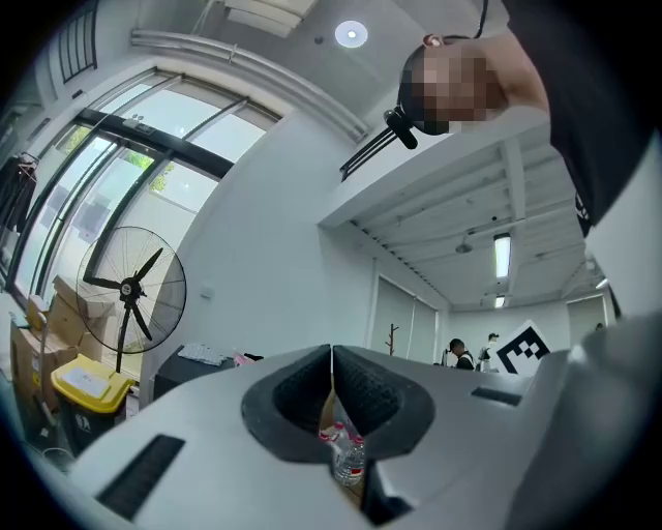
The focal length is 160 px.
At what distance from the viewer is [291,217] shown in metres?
1.79

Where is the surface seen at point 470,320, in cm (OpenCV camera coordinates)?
(471.1, 185.5, 411.5)

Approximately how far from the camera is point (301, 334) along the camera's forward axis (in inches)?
62.71

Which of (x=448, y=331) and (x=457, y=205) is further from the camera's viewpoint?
(x=448, y=331)

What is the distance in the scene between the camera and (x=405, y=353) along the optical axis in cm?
292.0

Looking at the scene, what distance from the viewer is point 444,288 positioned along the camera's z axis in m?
3.71

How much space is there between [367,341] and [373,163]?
2266mm

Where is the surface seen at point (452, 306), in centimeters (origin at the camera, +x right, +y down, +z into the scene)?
(446.0, 151.5, 481.5)

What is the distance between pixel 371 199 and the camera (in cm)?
141.0

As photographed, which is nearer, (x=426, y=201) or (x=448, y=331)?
(x=426, y=201)

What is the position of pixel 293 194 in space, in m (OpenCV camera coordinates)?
(-0.487, -0.920, 1.864)

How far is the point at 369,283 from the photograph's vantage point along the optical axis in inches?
94.57

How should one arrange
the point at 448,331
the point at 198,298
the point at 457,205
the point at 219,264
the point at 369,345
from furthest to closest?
the point at 448,331, the point at 369,345, the point at 457,205, the point at 219,264, the point at 198,298

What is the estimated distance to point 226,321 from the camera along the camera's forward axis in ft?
3.92

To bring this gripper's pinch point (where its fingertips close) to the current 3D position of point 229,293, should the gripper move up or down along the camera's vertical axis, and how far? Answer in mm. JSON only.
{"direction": "down", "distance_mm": 198}

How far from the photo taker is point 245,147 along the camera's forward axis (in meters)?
1.94

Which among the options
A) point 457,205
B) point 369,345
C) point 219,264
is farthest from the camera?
point 369,345

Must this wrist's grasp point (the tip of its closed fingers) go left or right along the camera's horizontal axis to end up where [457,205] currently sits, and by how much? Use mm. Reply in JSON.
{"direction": "right", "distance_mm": 1494}

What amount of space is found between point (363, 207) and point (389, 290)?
6.081 feet

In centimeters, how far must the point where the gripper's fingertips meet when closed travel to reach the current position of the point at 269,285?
153.2

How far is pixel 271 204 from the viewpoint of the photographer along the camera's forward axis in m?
1.66

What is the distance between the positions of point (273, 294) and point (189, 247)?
0.91 m

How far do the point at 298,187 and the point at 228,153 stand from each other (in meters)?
1.26

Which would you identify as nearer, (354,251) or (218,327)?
(218,327)

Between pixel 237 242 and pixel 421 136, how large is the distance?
1.89m

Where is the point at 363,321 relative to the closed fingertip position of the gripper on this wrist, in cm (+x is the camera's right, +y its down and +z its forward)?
(46.0, 75.5, 206.2)

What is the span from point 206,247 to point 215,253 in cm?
10.0
